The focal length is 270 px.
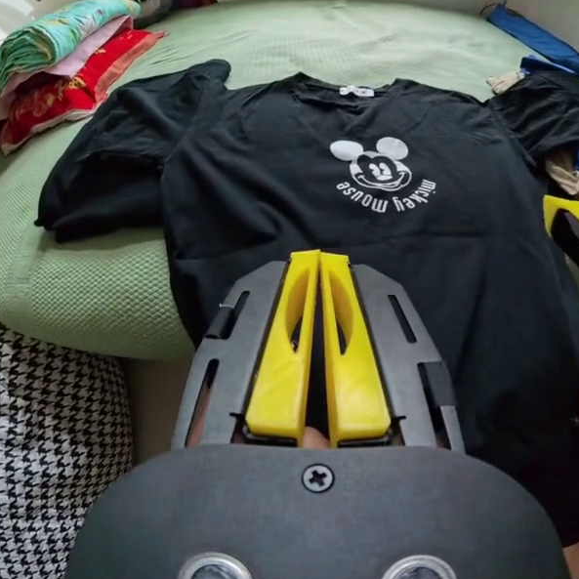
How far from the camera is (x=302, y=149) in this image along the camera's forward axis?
45.8 centimetres

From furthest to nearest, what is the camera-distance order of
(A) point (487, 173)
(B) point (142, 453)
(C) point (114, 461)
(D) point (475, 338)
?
(B) point (142, 453) > (C) point (114, 461) > (A) point (487, 173) > (D) point (475, 338)

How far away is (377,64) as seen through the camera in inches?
22.74

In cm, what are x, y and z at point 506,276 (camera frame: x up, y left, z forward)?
(1.4, -31.4, 32.0)

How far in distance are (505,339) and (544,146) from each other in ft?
1.296

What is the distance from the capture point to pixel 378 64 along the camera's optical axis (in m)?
0.577

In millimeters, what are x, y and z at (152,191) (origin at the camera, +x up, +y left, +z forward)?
(156, 231, 412)

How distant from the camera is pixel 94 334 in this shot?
16.87 inches

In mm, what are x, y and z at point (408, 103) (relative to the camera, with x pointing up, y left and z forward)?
(421, -259, 492)

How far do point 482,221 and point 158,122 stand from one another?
624mm

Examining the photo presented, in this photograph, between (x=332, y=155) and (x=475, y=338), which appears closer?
(x=475, y=338)

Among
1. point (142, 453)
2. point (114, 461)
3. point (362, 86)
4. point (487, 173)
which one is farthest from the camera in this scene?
point (142, 453)

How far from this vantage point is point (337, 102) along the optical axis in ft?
1.667

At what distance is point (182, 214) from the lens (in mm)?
408

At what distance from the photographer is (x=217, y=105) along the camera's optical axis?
484 millimetres

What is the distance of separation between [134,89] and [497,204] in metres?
0.808

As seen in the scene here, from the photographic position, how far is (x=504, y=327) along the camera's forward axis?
29.8 cm

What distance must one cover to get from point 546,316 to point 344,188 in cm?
36.9

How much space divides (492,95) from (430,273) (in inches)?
24.68

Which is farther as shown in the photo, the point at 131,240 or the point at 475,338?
the point at 131,240

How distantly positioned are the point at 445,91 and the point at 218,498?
0.804 meters

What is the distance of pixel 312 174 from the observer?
1.414ft

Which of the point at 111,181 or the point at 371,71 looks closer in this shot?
the point at 111,181
